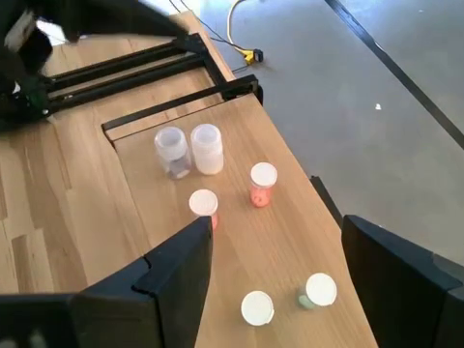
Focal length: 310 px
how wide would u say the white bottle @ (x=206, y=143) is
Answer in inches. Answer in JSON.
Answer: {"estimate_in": 1.3}
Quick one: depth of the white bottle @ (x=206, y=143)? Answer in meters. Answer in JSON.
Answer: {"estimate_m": 0.337}
